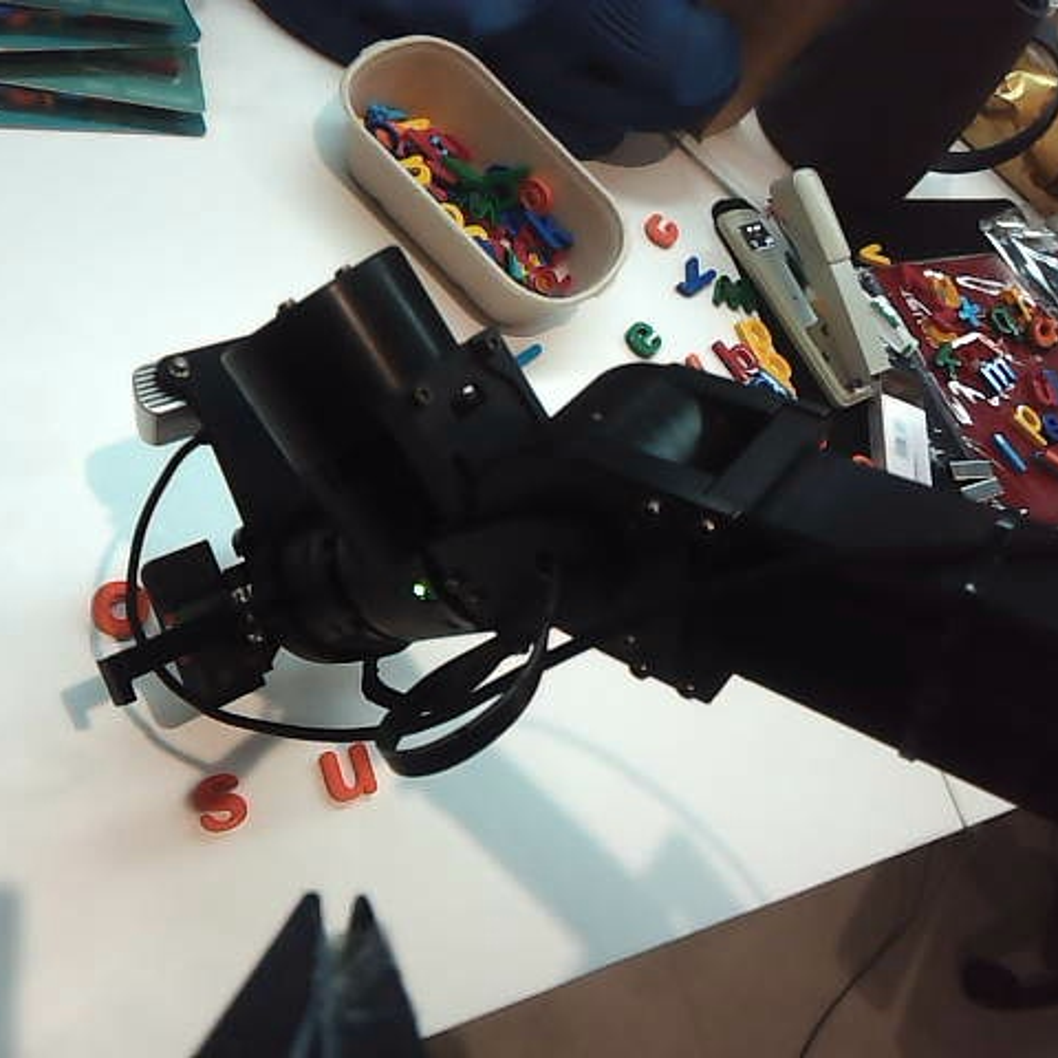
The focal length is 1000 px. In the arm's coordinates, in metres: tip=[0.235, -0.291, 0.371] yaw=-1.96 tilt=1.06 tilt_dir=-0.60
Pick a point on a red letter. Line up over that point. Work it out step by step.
Red letter: pixel (214, 794)
Going straight down, the gripper lands at: (70, 1051)
Gap right in the picture ~ 0.040 m
Gap up in the picture ~ 0.097 m
Picture right, in the arm's axes = (cos(yaw), sin(yaw)) = (cos(-1.96), sin(-1.96)) = (-0.379, -0.925)
Picture up, in the arm's axes = (-sin(yaw), cos(yaw)) = (0.925, -0.379)
Move = gap right * picture right + gap up * picture up = 0.040 * (-0.379, -0.925) + 0.097 * (0.925, -0.379) = (0.075, -0.074) m
Target = tip + move = (0.235, -0.291) + (0.075, -0.074) = (0.310, -0.365) m
Distance to move = sqrt(0.075**2 + (-0.074)**2) = 0.105 m
Already lined up (within 0.02 m)? 0.105 >= 0.02, so no
